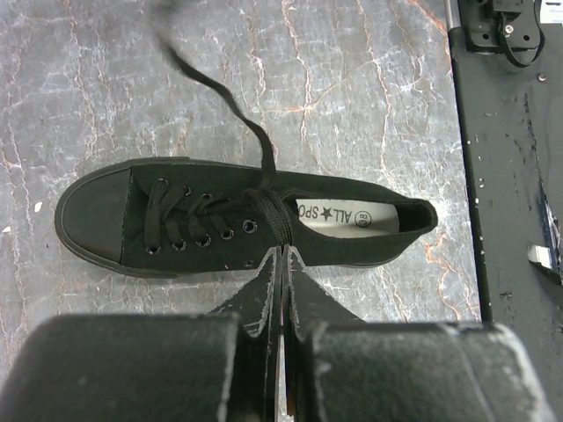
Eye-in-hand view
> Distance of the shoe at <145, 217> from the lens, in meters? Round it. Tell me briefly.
The distance between the lens and the shoe at <145, 217> is 0.22 m.
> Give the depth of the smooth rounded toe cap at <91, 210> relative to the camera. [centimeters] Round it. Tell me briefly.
The smooth rounded toe cap at <91, 210> has a depth from the camera of 22 cm.
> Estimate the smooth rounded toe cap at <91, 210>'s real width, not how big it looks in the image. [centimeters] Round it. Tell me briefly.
The breadth of the smooth rounded toe cap at <91, 210> is about 4 cm.
